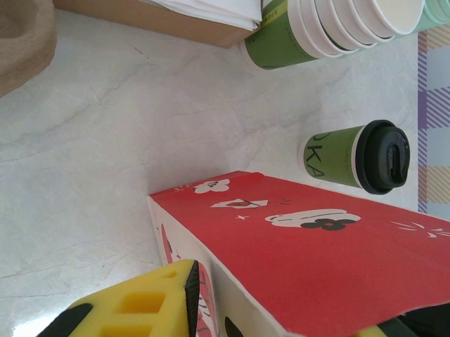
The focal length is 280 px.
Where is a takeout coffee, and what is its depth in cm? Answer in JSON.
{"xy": [335, 157], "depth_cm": 33.6}
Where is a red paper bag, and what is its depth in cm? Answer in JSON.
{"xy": [324, 260], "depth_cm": 8.0}
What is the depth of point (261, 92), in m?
0.365
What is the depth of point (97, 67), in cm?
26.2
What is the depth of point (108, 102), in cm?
26.9
